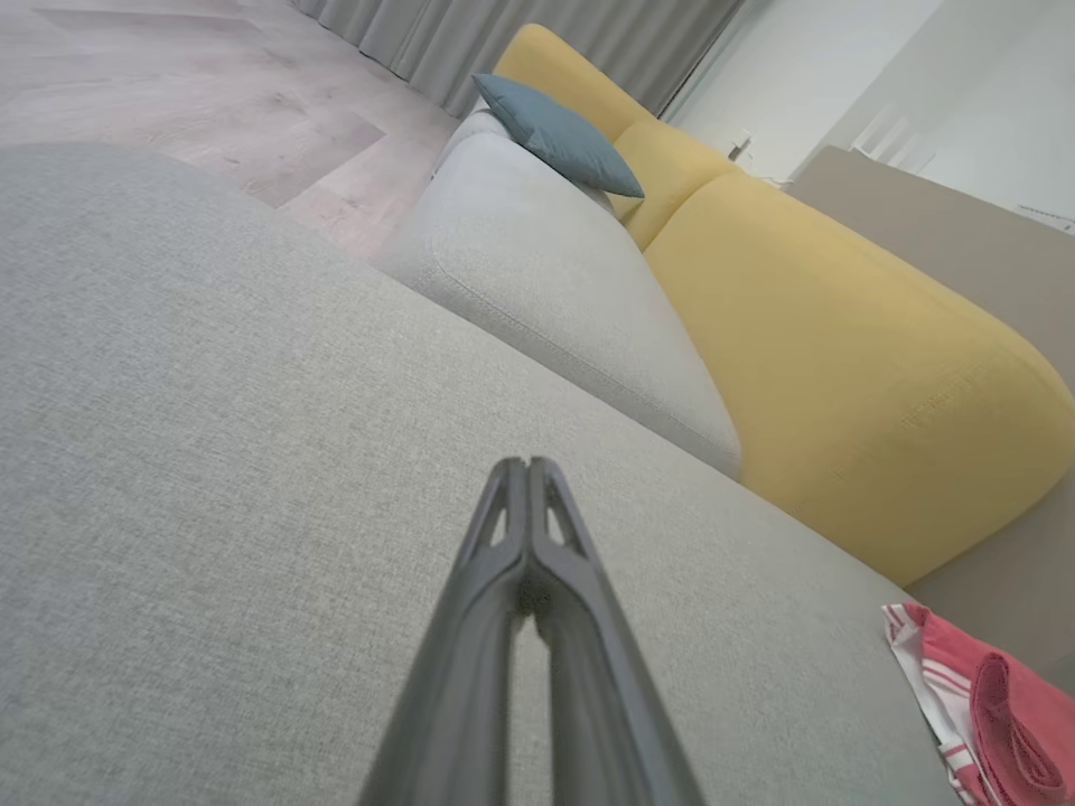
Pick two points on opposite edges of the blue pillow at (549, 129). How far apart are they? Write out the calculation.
True size ~ 65.9 cm
Edge pixels: (474, 75), (643, 197)
Apparent size = sqrt((643 - 474)**2 + (197 - 75)**2) = 208 px
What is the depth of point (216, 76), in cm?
153.4
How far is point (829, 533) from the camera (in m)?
0.763
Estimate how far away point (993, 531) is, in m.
0.775
